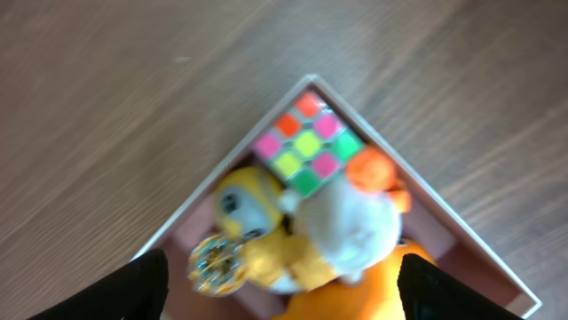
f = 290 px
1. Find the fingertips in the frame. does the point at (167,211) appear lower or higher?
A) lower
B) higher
B)
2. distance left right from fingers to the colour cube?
Right: 17 millimeters.
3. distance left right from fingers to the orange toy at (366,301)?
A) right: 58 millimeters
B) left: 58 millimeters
A)
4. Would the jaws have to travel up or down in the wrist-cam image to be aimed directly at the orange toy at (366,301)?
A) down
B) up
A)
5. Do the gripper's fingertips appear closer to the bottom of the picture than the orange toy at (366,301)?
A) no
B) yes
A)
